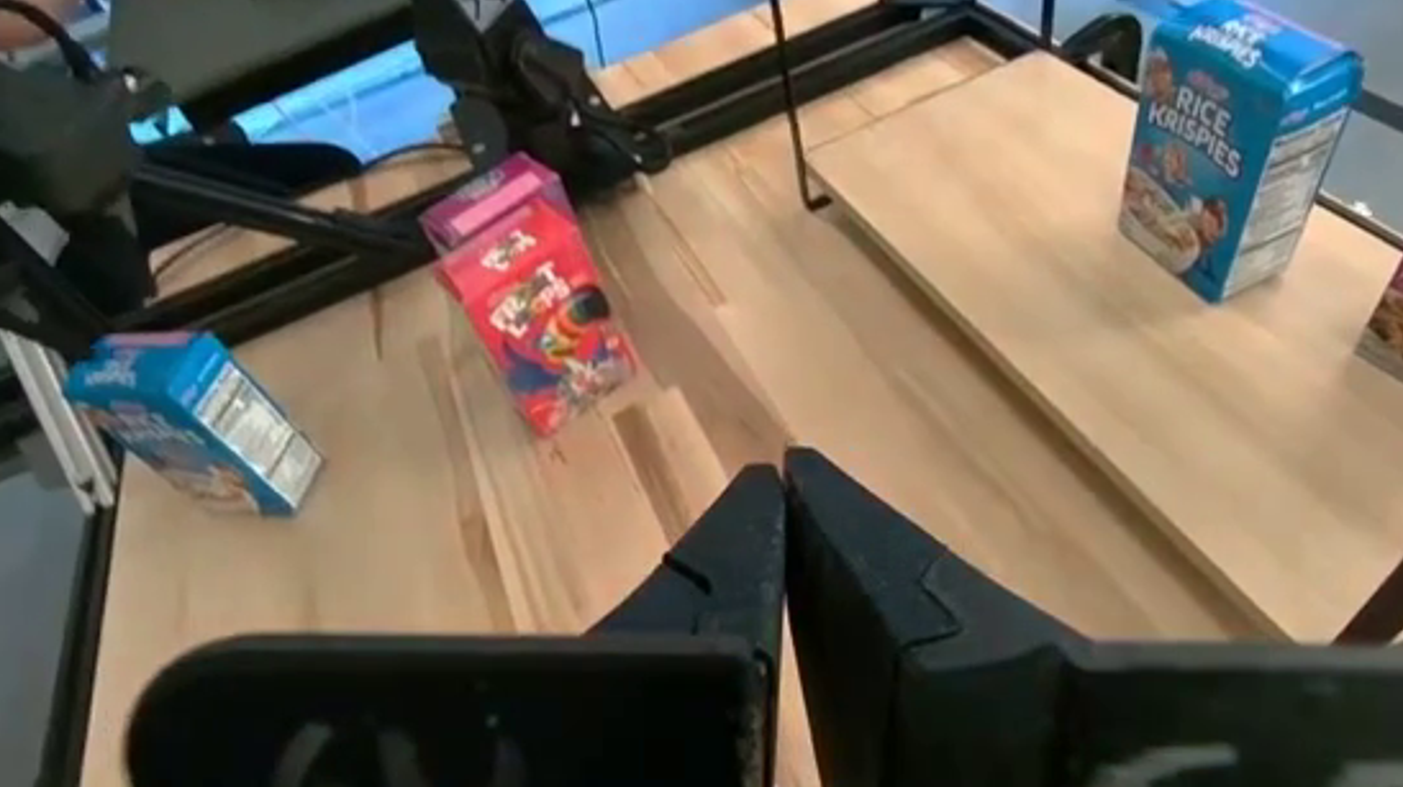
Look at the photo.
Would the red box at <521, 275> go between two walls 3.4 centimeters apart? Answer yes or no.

no

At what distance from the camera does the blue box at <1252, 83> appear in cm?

34.0 centimeters

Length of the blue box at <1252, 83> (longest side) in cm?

12.6 centimeters

